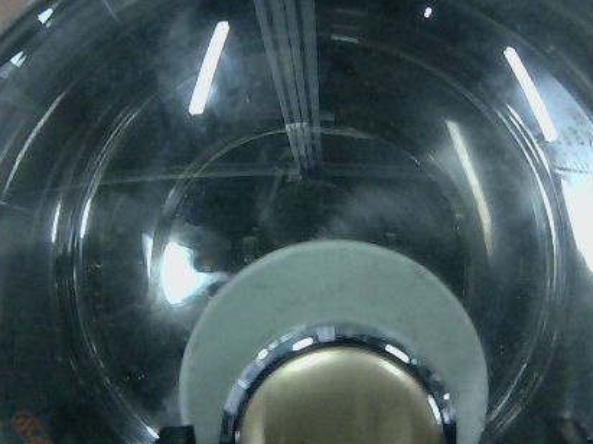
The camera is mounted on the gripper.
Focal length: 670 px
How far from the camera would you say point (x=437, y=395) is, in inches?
About 4.9 in.
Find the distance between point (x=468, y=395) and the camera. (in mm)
About 146 mm.
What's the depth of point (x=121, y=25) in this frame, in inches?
About 7.2 in.
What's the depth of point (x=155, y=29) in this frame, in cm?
About 18.8 cm.
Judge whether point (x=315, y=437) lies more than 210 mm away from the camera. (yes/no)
No.
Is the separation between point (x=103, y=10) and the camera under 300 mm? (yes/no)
Yes.
